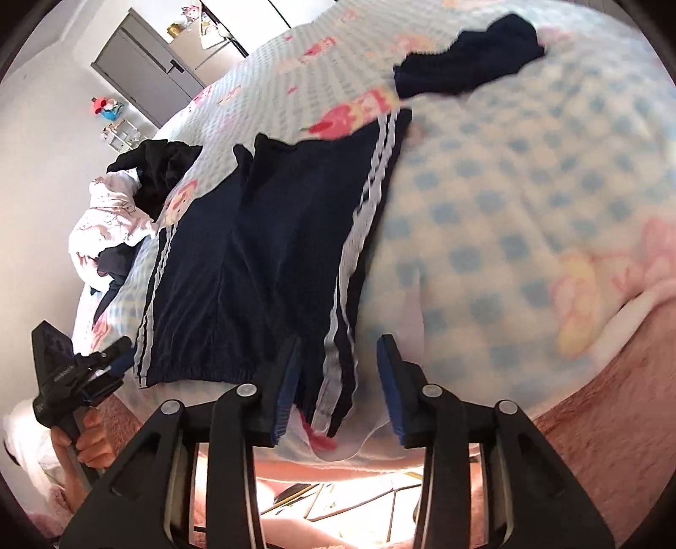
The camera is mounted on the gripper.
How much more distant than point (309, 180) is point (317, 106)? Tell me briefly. 0.11 m.
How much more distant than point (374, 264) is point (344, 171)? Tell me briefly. 0.06 m.
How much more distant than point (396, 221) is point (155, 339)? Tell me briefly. 0.10 m.
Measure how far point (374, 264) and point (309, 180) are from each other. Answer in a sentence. They're about 0.12 m apart.
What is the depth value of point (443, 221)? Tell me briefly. Somewhere near 0.13 m.
